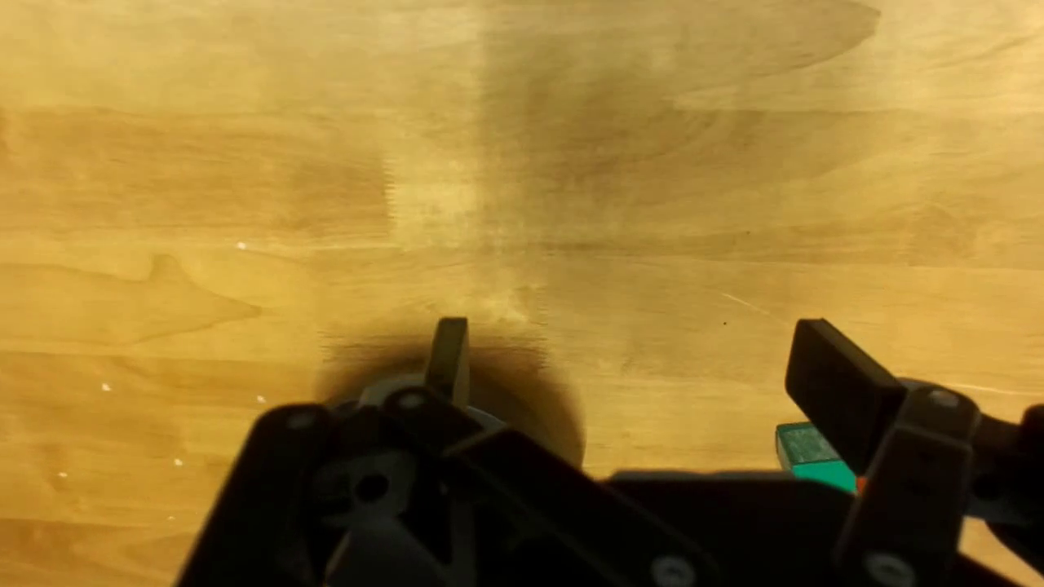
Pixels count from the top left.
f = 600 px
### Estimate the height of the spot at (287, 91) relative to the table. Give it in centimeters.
0.0

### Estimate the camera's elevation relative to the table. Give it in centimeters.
30.0

